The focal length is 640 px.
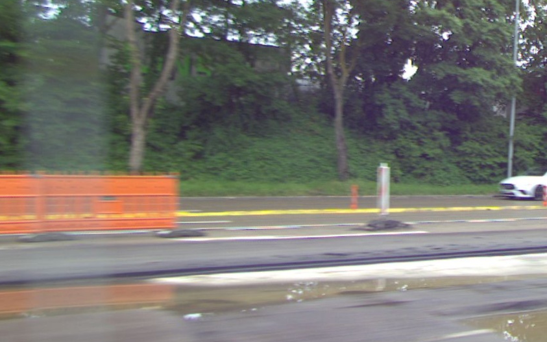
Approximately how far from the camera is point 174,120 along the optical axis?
87.9ft

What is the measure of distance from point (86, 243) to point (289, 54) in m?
20.6

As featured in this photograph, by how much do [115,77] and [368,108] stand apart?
1206cm

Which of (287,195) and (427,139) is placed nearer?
(287,195)

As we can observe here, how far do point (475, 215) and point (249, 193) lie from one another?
9.22 meters

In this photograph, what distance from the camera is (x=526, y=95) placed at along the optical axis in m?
33.8

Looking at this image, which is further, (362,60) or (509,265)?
(362,60)

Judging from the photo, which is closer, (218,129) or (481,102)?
(218,129)

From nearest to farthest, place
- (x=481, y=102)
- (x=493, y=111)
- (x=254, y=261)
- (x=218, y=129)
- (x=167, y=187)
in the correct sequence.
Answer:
1. (x=254, y=261)
2. (x=167, y=187)
3. (x=218, y=129)
4. (x=481, y=102)
5. (x=493, y=111)

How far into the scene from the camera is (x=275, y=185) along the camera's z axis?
78.7 feet

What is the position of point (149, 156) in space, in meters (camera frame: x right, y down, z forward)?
(-4.42, -0.52, 25.20)

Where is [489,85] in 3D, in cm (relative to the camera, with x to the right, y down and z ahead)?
(944, -365, 2696)

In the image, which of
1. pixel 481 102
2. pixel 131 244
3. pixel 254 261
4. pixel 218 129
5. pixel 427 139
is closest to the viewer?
pixel 254 261

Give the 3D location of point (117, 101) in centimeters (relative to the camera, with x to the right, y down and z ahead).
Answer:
(-579, -258, 2660)

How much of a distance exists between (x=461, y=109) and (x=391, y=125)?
646cm

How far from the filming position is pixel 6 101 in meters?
22.6

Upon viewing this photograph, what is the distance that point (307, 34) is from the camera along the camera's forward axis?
122 feet

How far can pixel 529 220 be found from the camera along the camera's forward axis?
14330 millimetres

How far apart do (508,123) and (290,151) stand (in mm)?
10776

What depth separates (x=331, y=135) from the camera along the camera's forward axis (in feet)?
92.2

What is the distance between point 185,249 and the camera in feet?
33.2

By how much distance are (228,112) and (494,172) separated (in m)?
12.7

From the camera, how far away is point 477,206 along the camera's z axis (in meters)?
18.8
